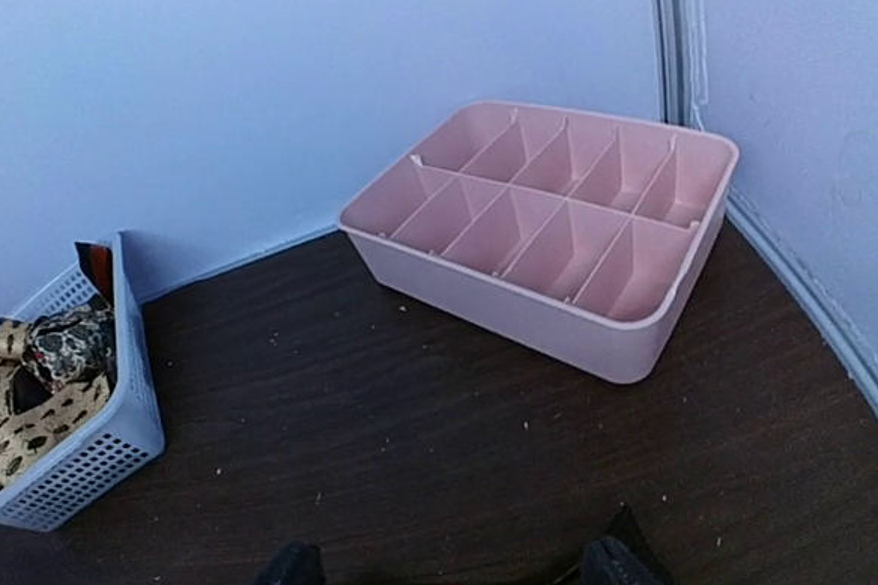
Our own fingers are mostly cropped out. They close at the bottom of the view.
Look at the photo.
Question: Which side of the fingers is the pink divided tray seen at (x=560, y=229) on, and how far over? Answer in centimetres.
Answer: 9.6 centimetres right

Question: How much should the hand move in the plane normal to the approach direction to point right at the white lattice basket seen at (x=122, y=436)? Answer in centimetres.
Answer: 27.9 centimetres left, then 17.5 centimetres down

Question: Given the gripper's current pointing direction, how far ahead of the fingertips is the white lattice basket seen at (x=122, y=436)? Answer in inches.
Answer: approx. 9.1 inches

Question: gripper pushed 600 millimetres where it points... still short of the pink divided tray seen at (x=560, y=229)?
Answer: nope

